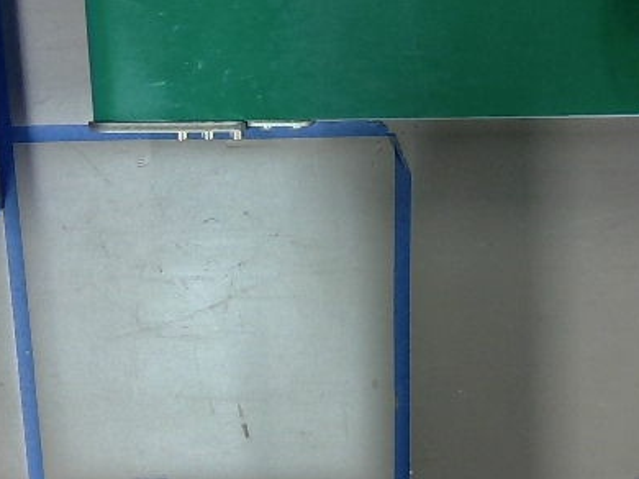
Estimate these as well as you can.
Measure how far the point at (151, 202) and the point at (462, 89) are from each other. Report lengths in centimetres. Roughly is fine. 20 cm
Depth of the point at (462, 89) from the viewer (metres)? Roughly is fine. 0.38 m
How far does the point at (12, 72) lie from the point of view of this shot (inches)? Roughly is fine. 18 in
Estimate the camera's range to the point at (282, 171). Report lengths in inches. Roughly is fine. 18 in
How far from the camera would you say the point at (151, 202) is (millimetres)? 470 mm
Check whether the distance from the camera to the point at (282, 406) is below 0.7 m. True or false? true
